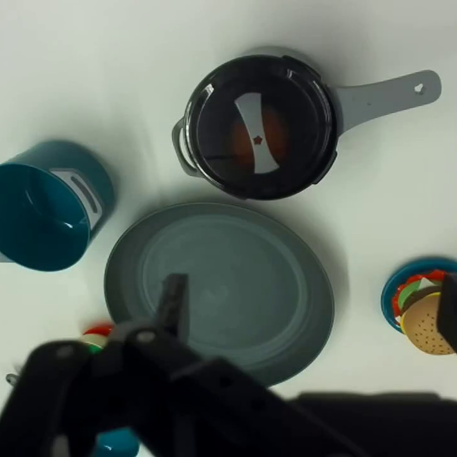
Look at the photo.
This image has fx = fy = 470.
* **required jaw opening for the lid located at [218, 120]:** 4.3 inches
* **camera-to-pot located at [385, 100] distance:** 13.2 inches
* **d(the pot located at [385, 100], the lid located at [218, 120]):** 4.8 inches
